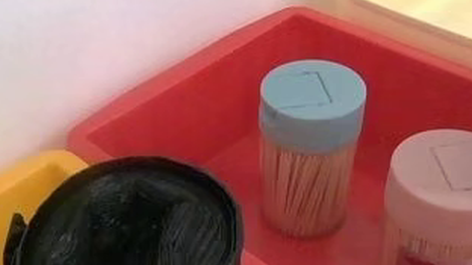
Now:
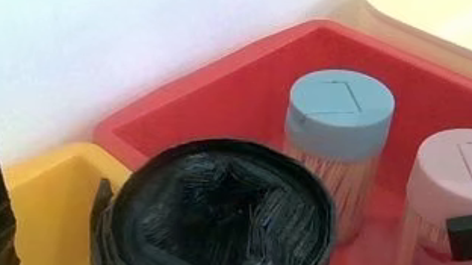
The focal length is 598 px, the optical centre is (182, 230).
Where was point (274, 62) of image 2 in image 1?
[250, 54]
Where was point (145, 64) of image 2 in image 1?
[117, 65]
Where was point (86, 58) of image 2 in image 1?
[54, 65]
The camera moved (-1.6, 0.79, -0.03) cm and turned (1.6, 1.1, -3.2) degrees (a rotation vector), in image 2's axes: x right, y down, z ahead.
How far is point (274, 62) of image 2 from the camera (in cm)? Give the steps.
Match in image 1: (250, 54)
Lens distortion: small
Corrected for the turn = (250, 54) rotated by (-1.6, -1.1, 3.2) degrees = (247, 76)
Disparity in x = 247 - 274 = -27 px
Pixels from centre = 247 - 182 = 65 px
Depth = (focal length × move right - pixels from centre × move ahead) / disparity = (598 × (-1.6) - 65 × (-0.03)) / (-27) = (-956.8 - (-1.95)) / (-27) = -954.85 / (-27) = 35.4 cm
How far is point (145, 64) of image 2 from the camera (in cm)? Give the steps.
Match in image 1: (117, 65)
Lens distortion: small
Corrected for the turn = (117, 65) rotated by (-1.6, -1.1, 3.2) degrees = (115, 79)
Disparity in x = 115 - 145 = -30 px
Pixels from centre = 115 - 182 = -67 px
Depth = (focal length × move right - pixels from centre × move ahead) / disparity = (598 × (-1.6) - (-67) × (-0.03)) / (-30) = (-956.8 - 2.01) / (-30) = -958.81 / (-30) = 32.0 cm
